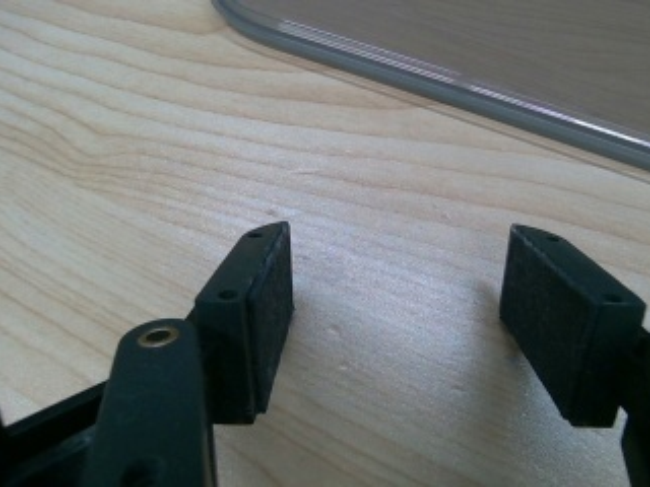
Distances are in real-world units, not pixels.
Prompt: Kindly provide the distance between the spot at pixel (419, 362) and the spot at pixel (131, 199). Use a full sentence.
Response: distance from the spot at pixel (419, 362) to the spot at pixel (131, 199) is roughly 9.0 cm

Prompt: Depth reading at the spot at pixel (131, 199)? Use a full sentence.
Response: The spot at pixel (131, 199) sits 12.8 cm from the camera.

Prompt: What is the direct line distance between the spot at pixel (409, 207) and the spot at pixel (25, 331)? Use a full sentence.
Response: Taking depth into account, the spot at pixel (409, 207) and the spot at pixel (25, 331) are 9.9 cm apart.

